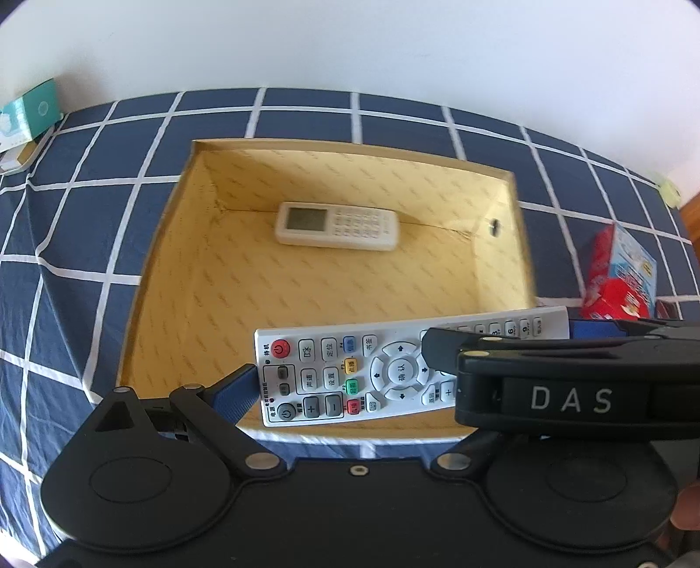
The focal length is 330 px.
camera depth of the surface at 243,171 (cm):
29.9
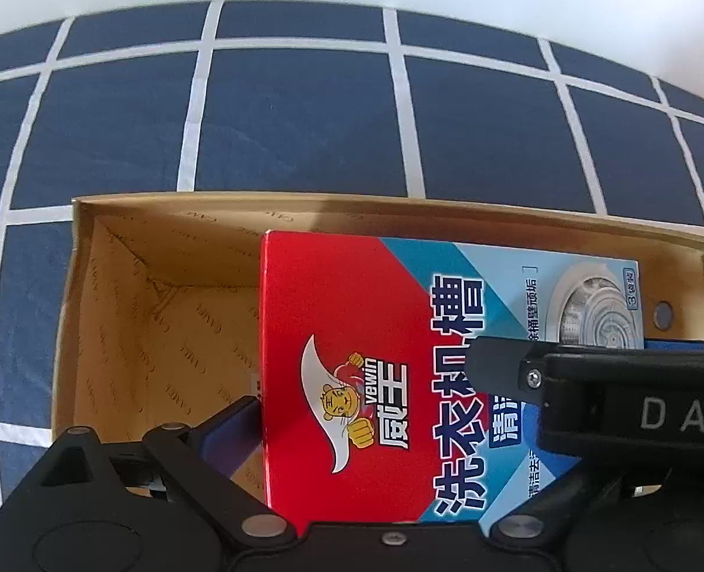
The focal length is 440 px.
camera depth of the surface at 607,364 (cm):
6.9
